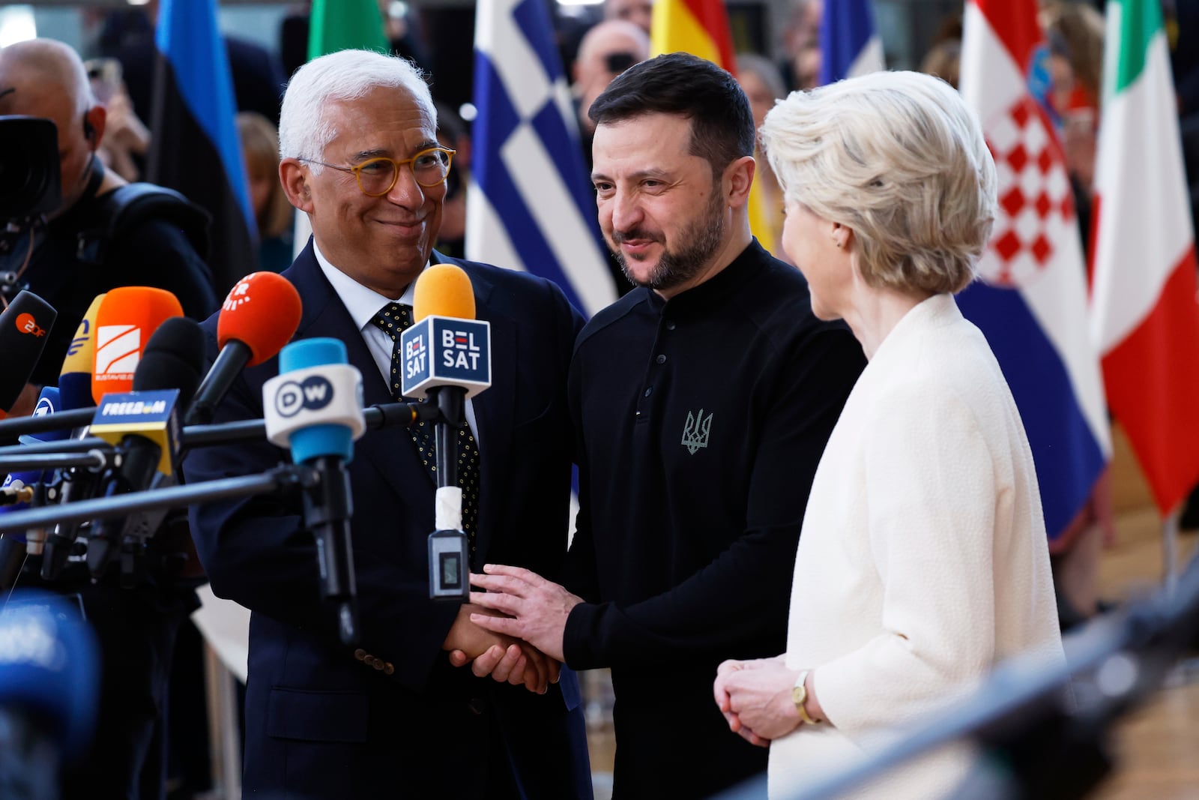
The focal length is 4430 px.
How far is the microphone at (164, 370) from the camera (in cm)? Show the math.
Edge pixels: (184, 317), (181, 577)
Actual size across the line of sight ≈ 21.8 cm
Size in the image = √((184 - 181)² + (577 - 317)²) = 260 px
Depth = focal length · actual size / size in the image = 4430 · 21.8 / 260 = 371.4 cm
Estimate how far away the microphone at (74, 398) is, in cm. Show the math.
Edge pixels: (86, 311), (62, 571)
Actual size across the line of sight ≈ 23.8 cm
Size in the image = √((86 - 62)² + (571 - 311)²) = 261 px
Depth = focal length · actual size / size in the image = 4430 · 23.8 / 261 = 404.0 cm
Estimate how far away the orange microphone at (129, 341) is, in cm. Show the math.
Edge pixels: (172, 293), (95, 405)
Actual size across the line of sight ≈ 12.1 cm
Size in the image = √((172 - 95)² + (405 - 293)²) = 136 px
Depth = focal length · actual size / size in the image = 4430 · 12.1 / 136 = 394.1 cm
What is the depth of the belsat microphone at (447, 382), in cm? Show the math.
Edge pixels: (447, 263), (447, 602)
Actual size across the line of sight ≈ 29.8 cm
Size in the image = 602 - 263 = 339 px
Depth = focal length · actual size / size in the image = 4430 · 29.8 / 339 = 389.4 cm
